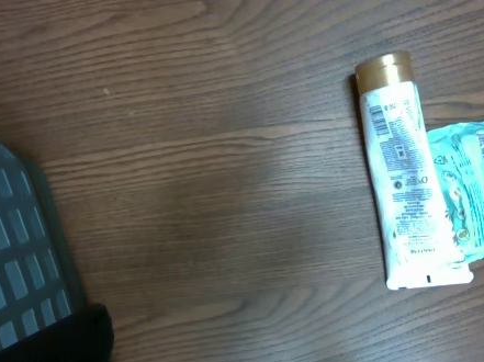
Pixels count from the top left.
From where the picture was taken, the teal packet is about 0.318 metres away.
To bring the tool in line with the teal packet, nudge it right.
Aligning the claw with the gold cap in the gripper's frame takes 0.076 metres right and 0.038 metres up.
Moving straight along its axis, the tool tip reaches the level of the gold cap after 0.239 metres.
